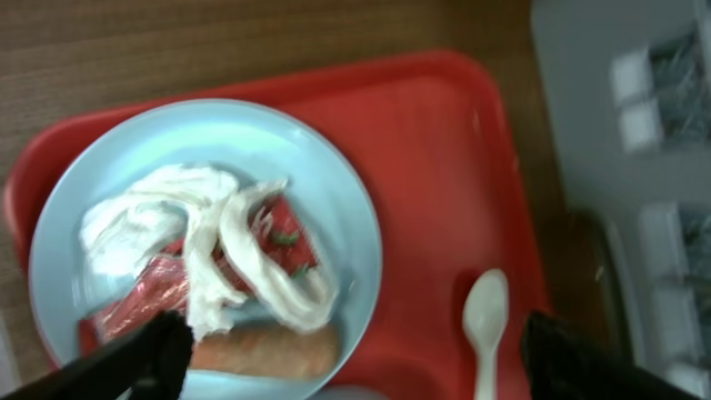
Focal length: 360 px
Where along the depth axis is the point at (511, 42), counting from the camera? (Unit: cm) 26.6 centimetres
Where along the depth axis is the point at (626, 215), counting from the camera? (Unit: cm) 23.4 centimetres
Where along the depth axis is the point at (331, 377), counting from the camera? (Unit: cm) 21.1 centimetres
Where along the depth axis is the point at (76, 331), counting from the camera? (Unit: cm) 19.2 centimetres
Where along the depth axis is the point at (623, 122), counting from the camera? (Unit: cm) 22.1 centimetres
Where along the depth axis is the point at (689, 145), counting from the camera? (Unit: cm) 19.2 centimetres
